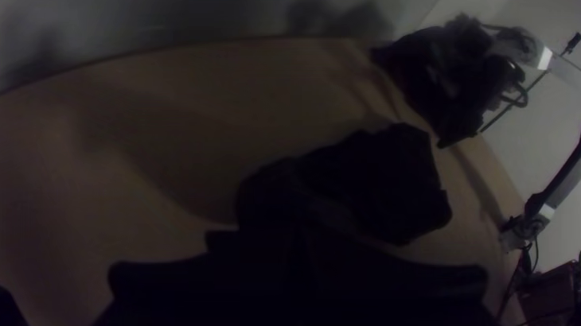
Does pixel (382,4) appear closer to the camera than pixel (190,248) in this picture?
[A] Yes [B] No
[B] No
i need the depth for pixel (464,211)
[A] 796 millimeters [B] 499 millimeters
[B] 499 millimeters
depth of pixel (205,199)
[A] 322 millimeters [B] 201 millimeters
[A] 322 millimeters
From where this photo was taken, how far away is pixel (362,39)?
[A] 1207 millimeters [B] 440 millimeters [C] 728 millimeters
[C] 728 millimeters
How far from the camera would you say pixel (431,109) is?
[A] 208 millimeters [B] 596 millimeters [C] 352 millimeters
[B] 596 millimeters
